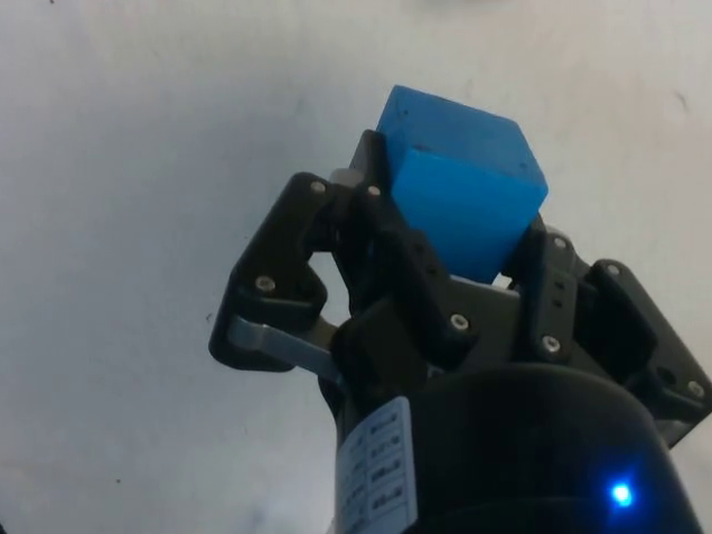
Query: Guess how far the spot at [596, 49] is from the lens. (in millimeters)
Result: Maybe 393 mm.
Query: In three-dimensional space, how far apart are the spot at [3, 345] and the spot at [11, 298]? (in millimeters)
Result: It comes to 47 mm.
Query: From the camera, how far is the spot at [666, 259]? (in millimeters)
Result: 487 mm, roughly.
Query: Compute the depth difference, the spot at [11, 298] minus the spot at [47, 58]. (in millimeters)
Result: Roughly 96 mm.
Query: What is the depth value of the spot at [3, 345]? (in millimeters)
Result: The spot at [3, 345] sits about 500 mm away.
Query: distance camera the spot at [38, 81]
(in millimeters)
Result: I'd say 386 mm.
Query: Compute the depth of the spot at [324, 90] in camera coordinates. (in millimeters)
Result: Approximately 397 mm.
